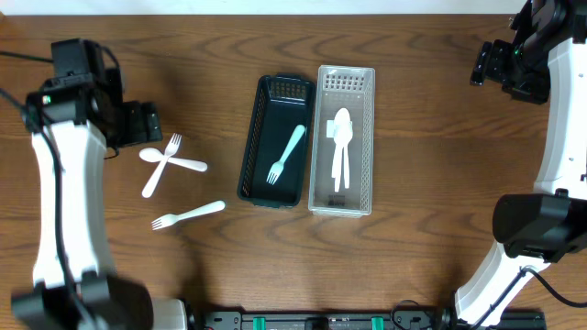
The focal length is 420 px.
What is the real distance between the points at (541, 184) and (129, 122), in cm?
57.6
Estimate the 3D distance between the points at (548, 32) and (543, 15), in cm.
2.2
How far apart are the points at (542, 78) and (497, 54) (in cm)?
7.6
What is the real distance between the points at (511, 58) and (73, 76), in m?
0.608
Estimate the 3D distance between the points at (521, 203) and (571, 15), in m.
0.218
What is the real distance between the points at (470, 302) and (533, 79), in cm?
34.9
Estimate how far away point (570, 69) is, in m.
0.465
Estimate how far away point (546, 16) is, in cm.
49.2
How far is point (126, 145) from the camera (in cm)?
66.1
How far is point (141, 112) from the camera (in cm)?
66.0
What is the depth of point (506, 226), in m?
0.519
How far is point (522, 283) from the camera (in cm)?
57.9
